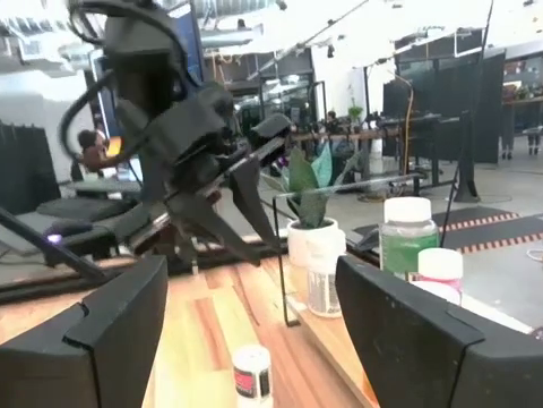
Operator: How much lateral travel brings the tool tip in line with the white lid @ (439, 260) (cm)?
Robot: Around 20.0 cm right.
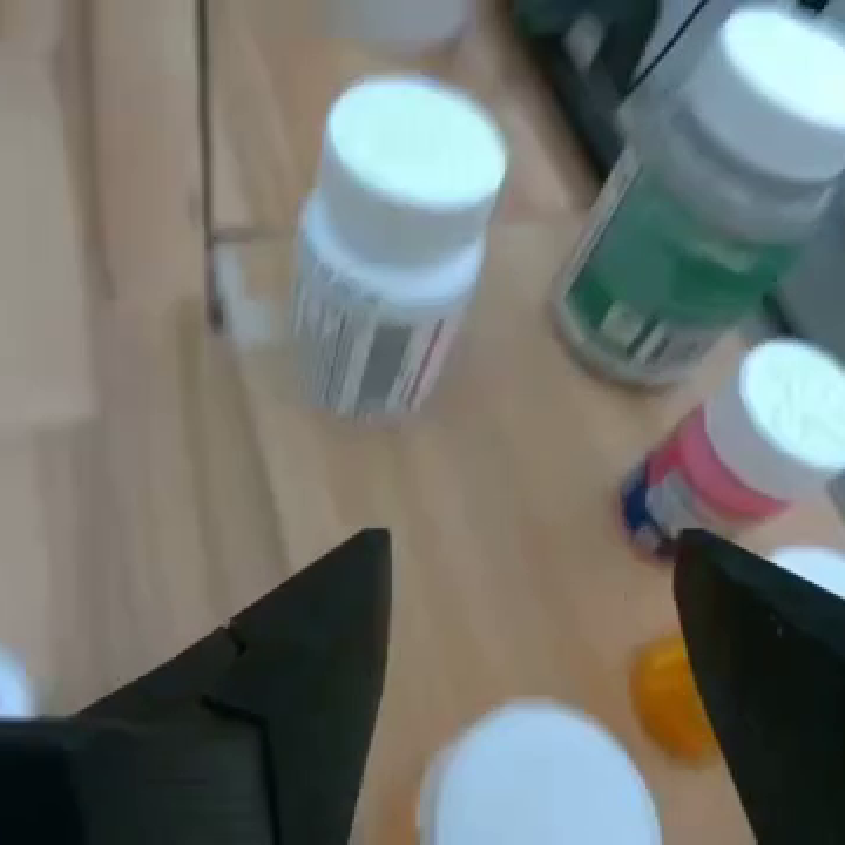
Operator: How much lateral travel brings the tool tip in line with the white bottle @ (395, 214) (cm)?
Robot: Around 2.8 cm left.
